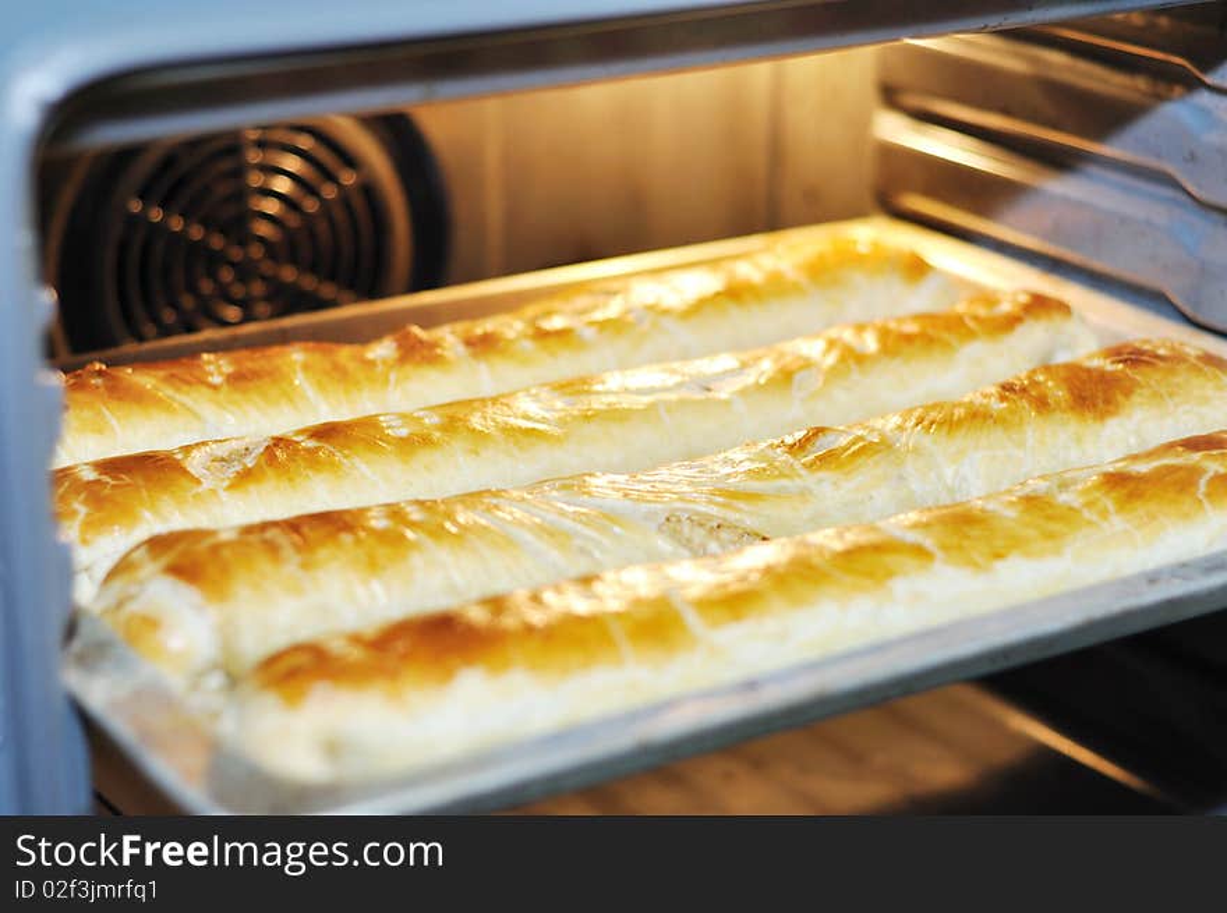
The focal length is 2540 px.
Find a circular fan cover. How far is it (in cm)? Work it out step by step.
Location: (244, 227)
Endpoints: (52, 266), (437, 191)
Span in pixels = sqrt((437 - 52)^2 + (266 - 191)^2) = 392 px
Real span ≈ 17.5 cm
Depth = focal length * real span / span in pixels = 2540 * 17.5 / 392 = 113.4 cm
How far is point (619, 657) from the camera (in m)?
0.778
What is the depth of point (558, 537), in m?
0.838
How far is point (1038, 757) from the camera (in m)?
1.010
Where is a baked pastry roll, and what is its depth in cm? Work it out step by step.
Location: (555, 427)
Endpoints: (60, 517), (1085, 329)
Span in pixels = sqrt((1085 - 60)^2 + (517 - 329)^2) = 1042 px
Real span ≈ 38.0 cm
Depth = focal length * real span / span in pixels = 2540 * 38.0 / 1042 = 92.6 cm
